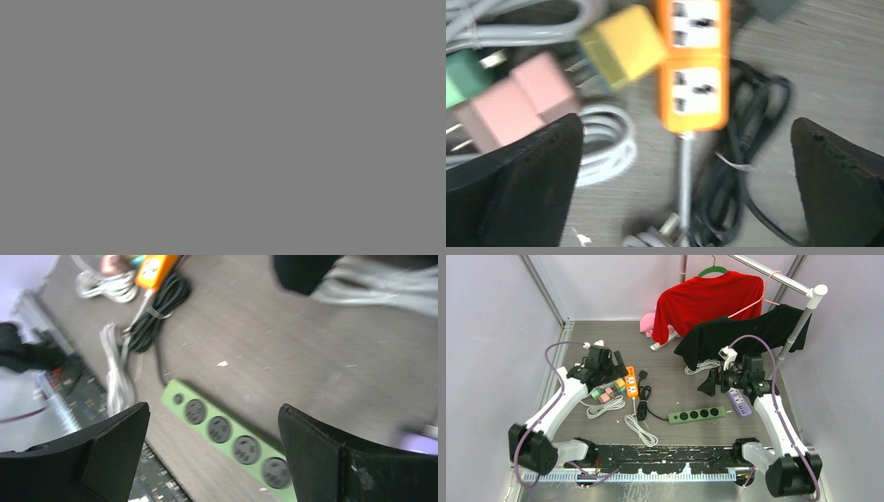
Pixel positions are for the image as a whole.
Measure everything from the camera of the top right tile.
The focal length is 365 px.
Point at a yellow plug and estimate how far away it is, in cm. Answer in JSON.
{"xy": [625, 45], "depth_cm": 23.2}
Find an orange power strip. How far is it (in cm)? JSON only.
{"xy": [691, 17], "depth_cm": 25.6}
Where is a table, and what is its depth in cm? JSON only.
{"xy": [874, 25], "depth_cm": 34.4}
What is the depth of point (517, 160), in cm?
9.3
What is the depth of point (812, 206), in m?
0.118
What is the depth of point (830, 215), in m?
0.104
